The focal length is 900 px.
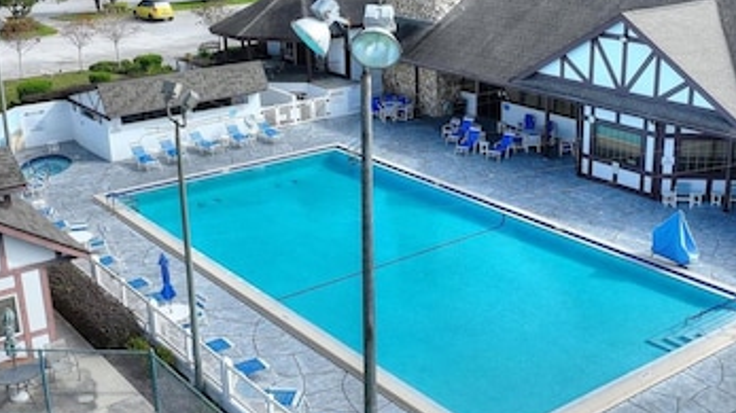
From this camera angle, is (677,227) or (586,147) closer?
(677,227)

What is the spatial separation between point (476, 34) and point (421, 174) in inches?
240

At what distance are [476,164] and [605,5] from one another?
252 inches

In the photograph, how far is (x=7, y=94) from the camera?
34.5m

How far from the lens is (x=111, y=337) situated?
56.4ft

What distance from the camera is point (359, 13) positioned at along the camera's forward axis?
34.1 meters

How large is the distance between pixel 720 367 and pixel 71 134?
22244mm

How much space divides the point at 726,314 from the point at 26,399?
525 inches

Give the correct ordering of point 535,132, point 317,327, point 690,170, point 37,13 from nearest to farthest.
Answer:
point 317,327 → point 690,170 → point 535,132 → point 37,13

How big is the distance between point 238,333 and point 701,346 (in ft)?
29.1

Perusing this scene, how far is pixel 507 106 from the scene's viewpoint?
29212 millimetres

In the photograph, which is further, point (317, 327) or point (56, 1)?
point (56, 1)

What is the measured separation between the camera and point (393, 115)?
31.5 metres

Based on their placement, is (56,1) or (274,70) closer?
(274,70)

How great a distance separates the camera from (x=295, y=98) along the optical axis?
3216 centimetres

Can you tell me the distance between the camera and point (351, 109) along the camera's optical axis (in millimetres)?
32623

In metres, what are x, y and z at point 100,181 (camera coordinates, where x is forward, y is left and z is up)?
(26.55, 7.64, 0.74)

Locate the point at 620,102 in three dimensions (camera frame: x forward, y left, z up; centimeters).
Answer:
(2390, -681, 281)

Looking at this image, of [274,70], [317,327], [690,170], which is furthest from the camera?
[274,70]

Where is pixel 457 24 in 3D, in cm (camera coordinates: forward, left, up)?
(3068, -306, 624)

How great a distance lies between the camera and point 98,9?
178 feet

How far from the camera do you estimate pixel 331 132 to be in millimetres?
30625

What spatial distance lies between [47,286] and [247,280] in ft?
15.8
